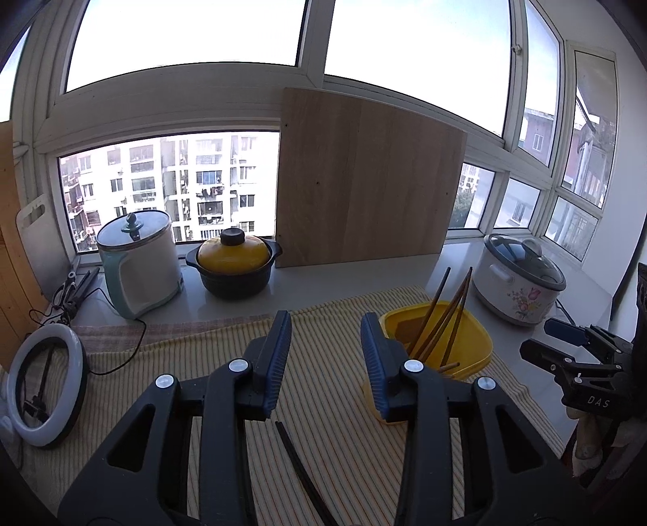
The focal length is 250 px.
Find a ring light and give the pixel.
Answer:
(46, 384)

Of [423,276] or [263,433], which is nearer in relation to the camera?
[263,433]

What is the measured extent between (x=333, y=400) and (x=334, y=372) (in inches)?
2.02

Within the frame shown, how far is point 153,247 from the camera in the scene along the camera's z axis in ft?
1.197

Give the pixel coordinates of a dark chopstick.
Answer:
(301, 473)

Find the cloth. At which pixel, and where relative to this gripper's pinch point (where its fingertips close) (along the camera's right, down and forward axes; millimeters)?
(324, 405), offset (0, 174, 174)

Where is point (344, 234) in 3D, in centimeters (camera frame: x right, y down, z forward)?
(5.0, -5.3, 61.8)

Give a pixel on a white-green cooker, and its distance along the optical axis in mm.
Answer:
[139,263], 342 mm

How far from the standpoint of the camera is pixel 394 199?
623mm

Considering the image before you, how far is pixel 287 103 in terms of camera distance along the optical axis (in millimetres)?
431

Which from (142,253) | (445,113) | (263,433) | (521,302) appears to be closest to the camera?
(263,433)

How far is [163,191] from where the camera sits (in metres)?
0.505

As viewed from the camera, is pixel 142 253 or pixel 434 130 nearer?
pixel 142 253

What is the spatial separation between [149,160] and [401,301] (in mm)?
674

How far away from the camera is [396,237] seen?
68.5 centimetres

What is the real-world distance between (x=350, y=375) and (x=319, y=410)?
79 mm

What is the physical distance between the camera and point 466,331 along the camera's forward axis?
0.955 ft

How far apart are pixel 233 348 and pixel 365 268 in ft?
1.290

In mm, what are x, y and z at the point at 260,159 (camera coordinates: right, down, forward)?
(-154, -234, 562)

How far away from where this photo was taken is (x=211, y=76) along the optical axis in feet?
1.208

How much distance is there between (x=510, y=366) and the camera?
0.370 metres

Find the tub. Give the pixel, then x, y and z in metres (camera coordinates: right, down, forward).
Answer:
(473, 339), at (0.199, 0.112, 0.277)

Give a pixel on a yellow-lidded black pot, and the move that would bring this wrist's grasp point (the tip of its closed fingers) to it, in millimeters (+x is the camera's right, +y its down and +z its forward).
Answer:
(234,258), offset (-166, -29, 313)
